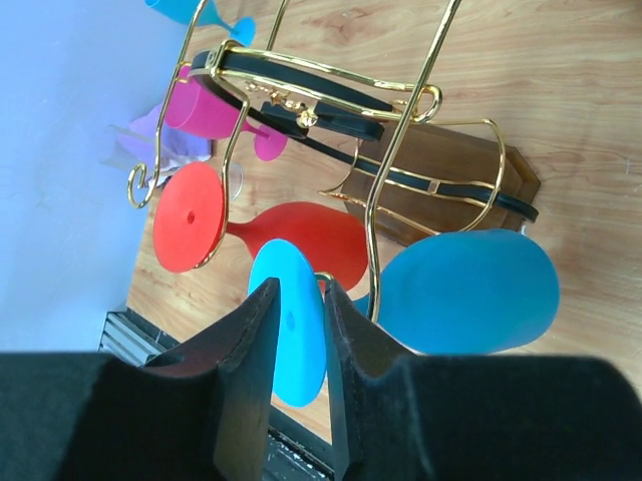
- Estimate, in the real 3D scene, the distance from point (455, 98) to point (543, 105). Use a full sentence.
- Taking depth into account, point (455, 98) and point (543, 105) are 9.3 cm apart.
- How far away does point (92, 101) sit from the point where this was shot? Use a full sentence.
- From where the picture was taken, point (92, 101) is about 76.9 cm away.
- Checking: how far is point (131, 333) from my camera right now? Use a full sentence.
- The range from the camera to point (131, 333) is 80.4 cm.
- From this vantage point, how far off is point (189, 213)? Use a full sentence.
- The distance between the lens and point (189, 213) is 25.1 cm.
